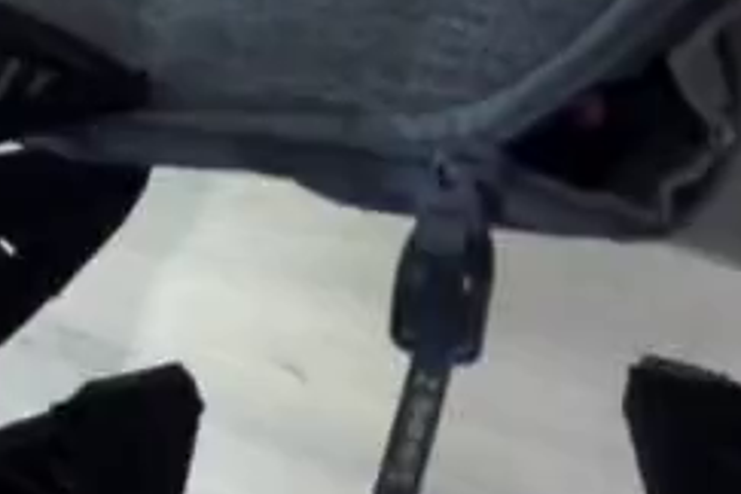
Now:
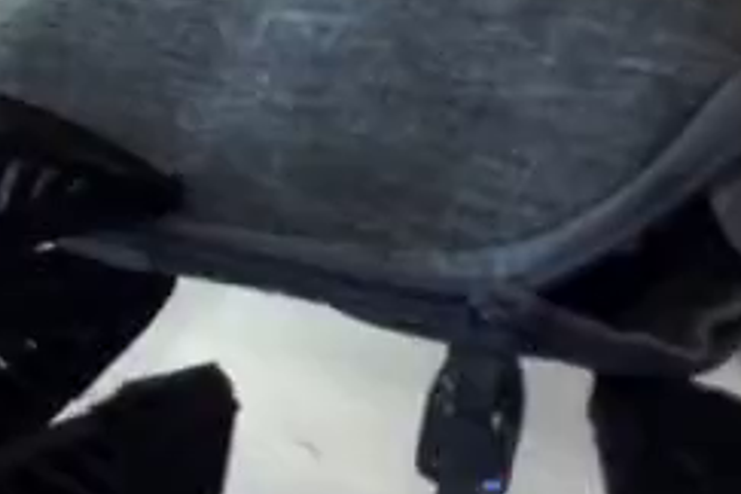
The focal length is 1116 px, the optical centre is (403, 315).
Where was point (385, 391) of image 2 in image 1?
[362, 301]
